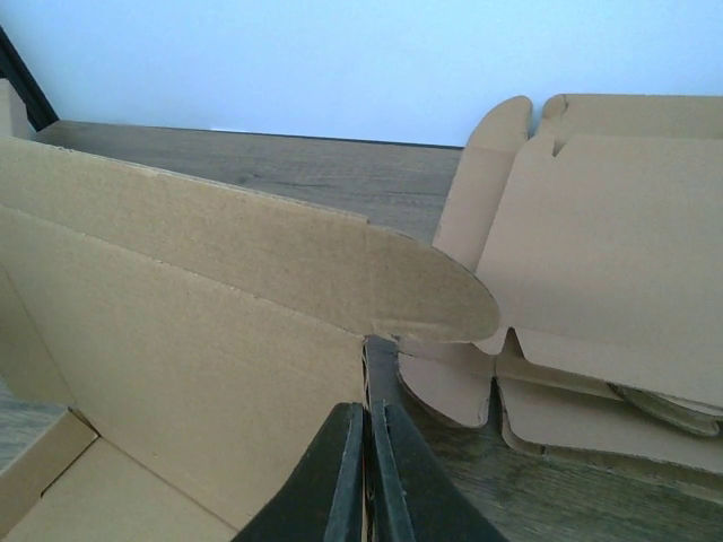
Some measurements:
Work out whether the flat sheets located at (610, 260) or point (572, 88) is the more distant one. Point (572, 88)
Work out whether point (332, 157) or point (603, 303) is the more distant one. Point (332, 157)
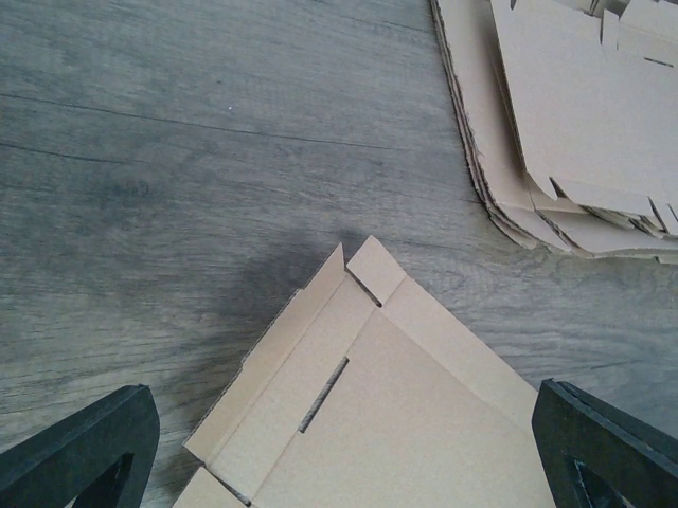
Work out whether the box located at (413, 423) or point (37, 481) is the more distant one. The box located at (413, 423)
Work out whether point (110, 484) or point (558, 61) is the more distant one. Point (558, 61)
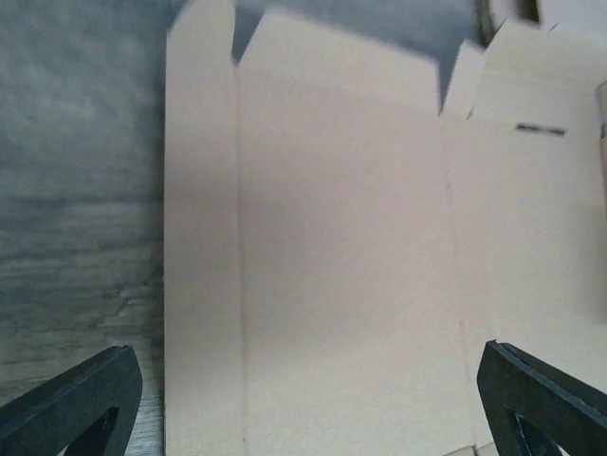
Work out whether the sheet located at (341, 237) or point (577, 421) is the more distant one. The sheet located at (341, 237)
Work out whether point (513, 254) or point (131, 222) is the more distant one. Point (513, 254)
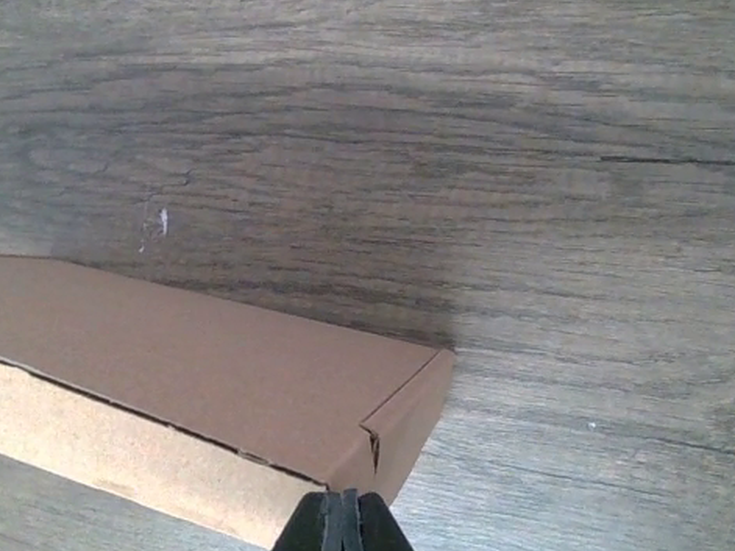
Work out whether point (291, 436) or point (584, 252) is the more distant one. Point (584, 252)
Work out whether the box located at (149, 358) or point (609, 284) is the more distant one. Point (609, 284)
